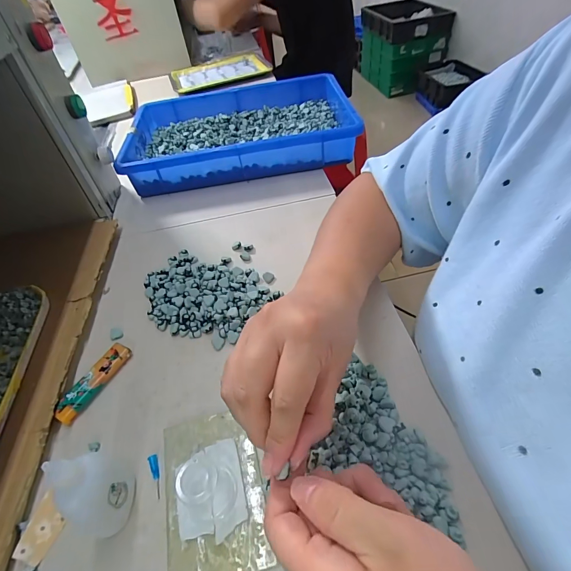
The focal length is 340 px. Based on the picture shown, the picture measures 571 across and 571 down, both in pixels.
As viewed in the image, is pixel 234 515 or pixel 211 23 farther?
pixel 211 23

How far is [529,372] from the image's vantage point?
0.220m

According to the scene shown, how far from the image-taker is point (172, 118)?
25.67 inches

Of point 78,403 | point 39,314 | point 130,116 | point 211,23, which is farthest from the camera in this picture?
point 211,23

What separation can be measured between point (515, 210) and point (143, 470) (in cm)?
32.4

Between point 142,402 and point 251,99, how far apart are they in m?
0.578

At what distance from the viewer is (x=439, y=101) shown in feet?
7.629

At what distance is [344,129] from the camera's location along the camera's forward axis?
47.9 cm

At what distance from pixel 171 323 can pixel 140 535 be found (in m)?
0.174

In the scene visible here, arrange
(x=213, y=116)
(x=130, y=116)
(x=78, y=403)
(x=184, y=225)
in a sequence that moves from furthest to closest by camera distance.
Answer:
1. (x=130, y=116)
2. (x=213, y=116)
3. (x=184, y=225)
4. (x=78, y=403)

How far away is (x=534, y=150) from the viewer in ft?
0.697

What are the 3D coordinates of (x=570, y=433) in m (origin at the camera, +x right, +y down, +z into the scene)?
(0.161, 0.083, 0.202)

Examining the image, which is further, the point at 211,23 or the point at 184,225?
the point at 211,23

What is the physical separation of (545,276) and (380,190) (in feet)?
0.551

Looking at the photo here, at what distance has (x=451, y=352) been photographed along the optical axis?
10.36 inches

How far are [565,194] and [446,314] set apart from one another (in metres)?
0.112

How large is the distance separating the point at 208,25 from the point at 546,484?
1283mm

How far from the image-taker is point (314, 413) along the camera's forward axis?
19.5cm

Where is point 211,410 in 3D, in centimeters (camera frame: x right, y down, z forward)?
(-6.3, 10.4, 28.6)

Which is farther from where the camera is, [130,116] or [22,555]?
[130,116]

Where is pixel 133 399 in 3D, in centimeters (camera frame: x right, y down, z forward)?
(-13.9, 10.3, 30.6)

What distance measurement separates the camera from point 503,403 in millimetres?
230

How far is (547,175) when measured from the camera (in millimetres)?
209
